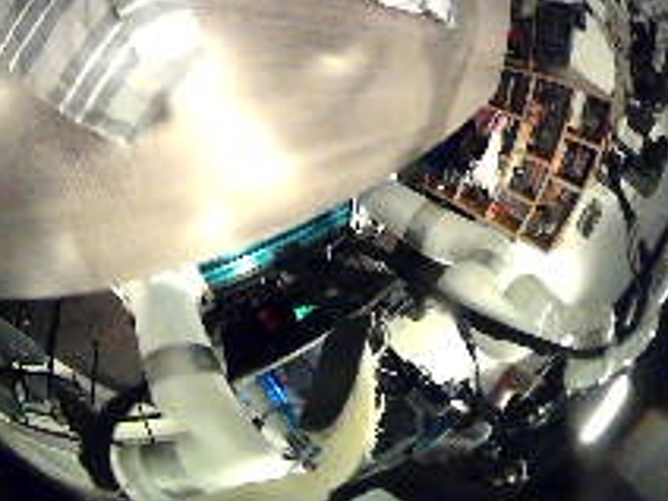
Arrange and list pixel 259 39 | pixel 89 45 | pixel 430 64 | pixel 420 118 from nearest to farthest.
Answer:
1. pixel 89 45
2. pixel 259 39
3. pixel 430 64
4. pixel 420 118

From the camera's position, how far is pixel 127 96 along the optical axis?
0.09 metres

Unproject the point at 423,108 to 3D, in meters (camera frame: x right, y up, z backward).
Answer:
(0.154, 0.207, -0.329)

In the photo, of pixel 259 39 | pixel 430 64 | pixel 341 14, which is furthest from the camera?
pixel 430 64

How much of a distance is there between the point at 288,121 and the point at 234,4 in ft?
0.37

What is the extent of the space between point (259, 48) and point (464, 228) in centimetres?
42.8

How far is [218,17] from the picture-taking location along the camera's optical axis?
9.0 centimetres

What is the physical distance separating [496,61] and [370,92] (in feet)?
2.00

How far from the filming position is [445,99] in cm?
36.6

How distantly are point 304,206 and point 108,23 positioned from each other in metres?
0.26

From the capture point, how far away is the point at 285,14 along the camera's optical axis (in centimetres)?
11.4

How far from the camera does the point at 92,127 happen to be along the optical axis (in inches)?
3.30

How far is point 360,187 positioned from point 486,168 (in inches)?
59.69

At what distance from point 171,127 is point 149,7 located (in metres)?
0.09

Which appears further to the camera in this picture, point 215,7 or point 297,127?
point 297,127

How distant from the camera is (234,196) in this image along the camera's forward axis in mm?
211

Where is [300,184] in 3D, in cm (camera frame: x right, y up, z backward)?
(-3.5, 7.0, -25.5)

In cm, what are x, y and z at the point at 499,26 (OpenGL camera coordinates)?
(51.9, 52.2, -39.8)

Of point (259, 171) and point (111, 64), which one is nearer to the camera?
point (111, 64)

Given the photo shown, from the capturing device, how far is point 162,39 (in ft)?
0.21

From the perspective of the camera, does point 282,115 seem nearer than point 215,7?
No

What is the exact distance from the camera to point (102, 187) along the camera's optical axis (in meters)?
0.13

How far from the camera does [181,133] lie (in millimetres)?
137
